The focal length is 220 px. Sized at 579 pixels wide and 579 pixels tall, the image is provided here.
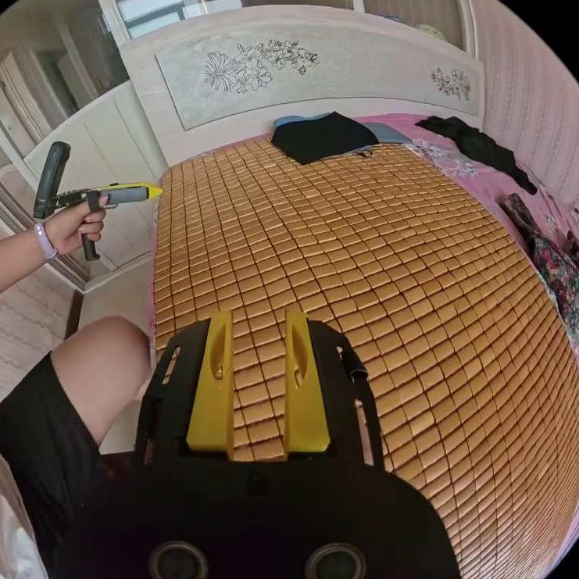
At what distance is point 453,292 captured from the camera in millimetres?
316

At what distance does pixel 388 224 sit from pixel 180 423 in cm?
45.4

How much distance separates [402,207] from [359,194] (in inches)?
3.85

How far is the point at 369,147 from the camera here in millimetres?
596

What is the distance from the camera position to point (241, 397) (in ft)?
0.830

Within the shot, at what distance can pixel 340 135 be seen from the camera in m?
0.595

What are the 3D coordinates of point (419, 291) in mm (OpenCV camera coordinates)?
(208, 0, 321)

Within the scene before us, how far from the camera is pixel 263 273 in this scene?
1.167 feet

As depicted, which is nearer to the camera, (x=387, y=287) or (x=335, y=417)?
(x=335, y=417)

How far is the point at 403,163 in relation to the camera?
0.556 m

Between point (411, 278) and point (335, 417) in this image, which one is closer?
point (335, 417)

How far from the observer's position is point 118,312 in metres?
0.964

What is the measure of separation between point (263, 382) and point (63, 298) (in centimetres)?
146.8

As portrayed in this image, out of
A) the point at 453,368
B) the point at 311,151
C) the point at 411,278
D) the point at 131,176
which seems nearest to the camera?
the point at 453,368

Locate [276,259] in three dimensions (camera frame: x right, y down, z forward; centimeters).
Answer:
(-2.2, -5.1, 37.0)

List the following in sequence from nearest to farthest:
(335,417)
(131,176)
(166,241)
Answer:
(335,417) → (166,241) → (131,176)

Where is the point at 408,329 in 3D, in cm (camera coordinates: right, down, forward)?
(17.3, 5.4, 29.1)

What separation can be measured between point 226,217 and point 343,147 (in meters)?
0.425

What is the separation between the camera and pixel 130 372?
0.872 feet

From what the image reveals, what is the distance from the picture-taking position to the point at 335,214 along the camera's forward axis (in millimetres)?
430

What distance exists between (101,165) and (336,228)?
1.009m

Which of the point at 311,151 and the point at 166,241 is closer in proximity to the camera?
the point at 166,241

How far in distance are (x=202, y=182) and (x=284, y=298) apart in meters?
0.456
